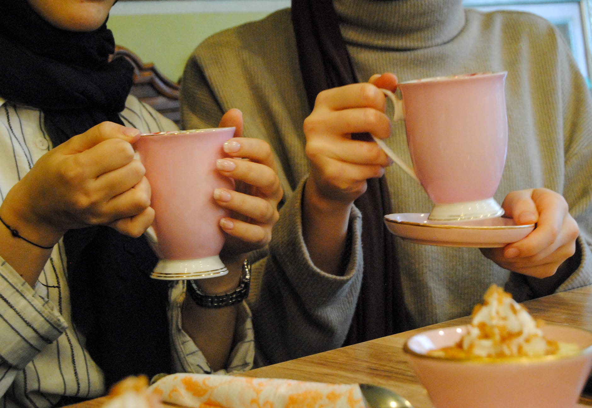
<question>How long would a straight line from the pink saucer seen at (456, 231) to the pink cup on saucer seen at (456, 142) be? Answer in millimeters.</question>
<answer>75</answer>
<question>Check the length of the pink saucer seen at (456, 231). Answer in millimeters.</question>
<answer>118</answer>
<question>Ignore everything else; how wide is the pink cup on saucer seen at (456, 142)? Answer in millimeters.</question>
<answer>102</answer>
